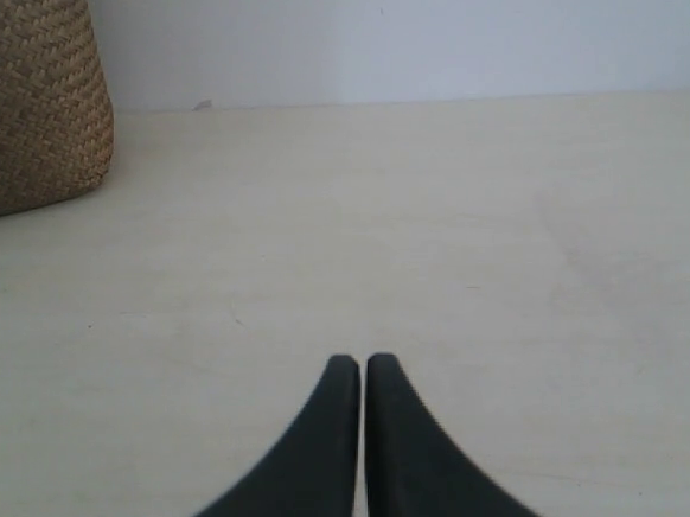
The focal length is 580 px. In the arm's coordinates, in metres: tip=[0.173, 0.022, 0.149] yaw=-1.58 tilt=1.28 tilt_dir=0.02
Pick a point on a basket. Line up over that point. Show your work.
Basket: at (45, 93)
Where the gripper would land: below the image
Gap right in the image ≈ -0.256 m
Gap up in the image ≈ 0.361 m
Image right, in the arm's axes = (cos(yaw), sin(yaw)) = (cos(-1.58), sin(-1.58)) = (-0.009, -1.000)
Image up, in the arm's axes = (-sin(yaw), cos(yaw)) = (1.000, -0.009)
Move = gap right * image right + gap up * image up = -0.256 * (-0.009, -1.000) + 0.361 * (1.000, -0.009) = (0.363, 0.253) m
Target = tip + move = (0.173, 0.022) + (0.363, 0.253) = (0.536, 0.275) m
Length of the move = sqrt(0.363^2 + 0.253^2) = 0.442 m
Lined up before moving (within 0.02 m)? 0.442 >= 0.02, so no
